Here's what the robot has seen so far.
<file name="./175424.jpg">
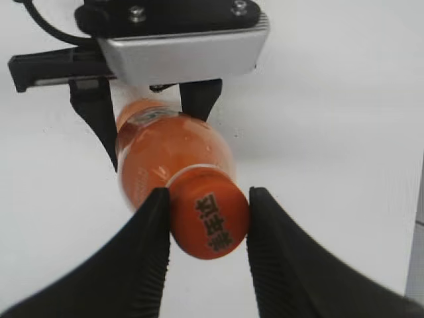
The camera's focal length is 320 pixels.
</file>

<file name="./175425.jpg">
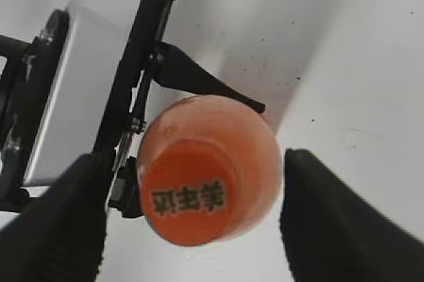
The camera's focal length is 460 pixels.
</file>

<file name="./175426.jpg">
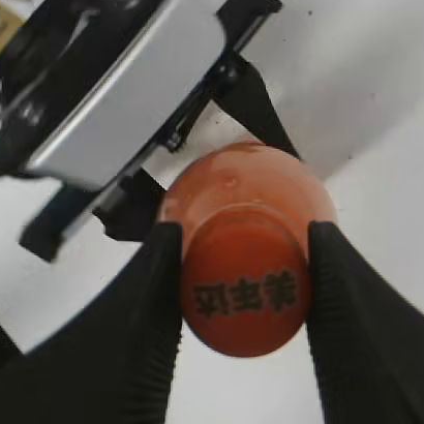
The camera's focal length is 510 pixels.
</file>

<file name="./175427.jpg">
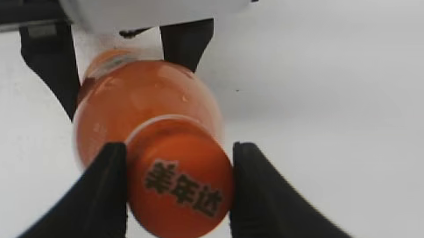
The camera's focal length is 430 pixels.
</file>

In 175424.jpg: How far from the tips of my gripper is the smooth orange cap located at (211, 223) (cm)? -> That's about 1.2 cm.
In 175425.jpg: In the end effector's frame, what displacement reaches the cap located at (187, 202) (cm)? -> Looks like 0.2 cm left, 0.9 cm down and 0.6 cm forward.
